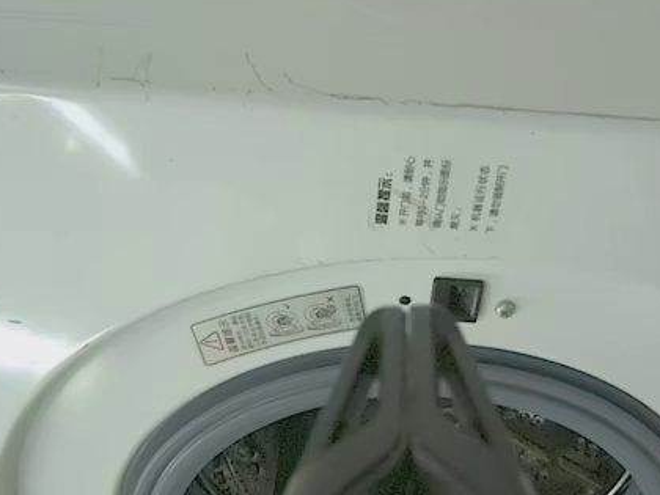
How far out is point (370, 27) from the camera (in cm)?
32.4

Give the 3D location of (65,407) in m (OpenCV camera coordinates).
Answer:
(-0.130, 0.079, 0.393)

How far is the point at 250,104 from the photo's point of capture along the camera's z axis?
27.4cm

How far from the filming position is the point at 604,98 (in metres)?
0.279

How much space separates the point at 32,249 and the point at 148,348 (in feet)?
0.252

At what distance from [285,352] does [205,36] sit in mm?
146

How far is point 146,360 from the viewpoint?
14.72 inches

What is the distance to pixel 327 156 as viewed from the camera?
28.3 centimetres

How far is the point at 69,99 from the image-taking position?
0.278m

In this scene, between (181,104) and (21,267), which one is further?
(21,267)

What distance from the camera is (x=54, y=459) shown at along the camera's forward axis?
0.418 m

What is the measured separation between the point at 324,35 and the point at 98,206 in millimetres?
110

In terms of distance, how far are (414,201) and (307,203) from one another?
0.131 feet

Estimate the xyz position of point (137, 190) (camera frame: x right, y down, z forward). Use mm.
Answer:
(-71, -21, 297)

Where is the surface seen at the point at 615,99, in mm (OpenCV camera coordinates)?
(103, -54, 278)

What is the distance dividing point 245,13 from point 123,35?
0.175ft

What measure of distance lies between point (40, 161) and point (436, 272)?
16.1cm

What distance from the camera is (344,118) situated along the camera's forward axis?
0.897ft

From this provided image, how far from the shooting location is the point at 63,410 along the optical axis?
394 mm
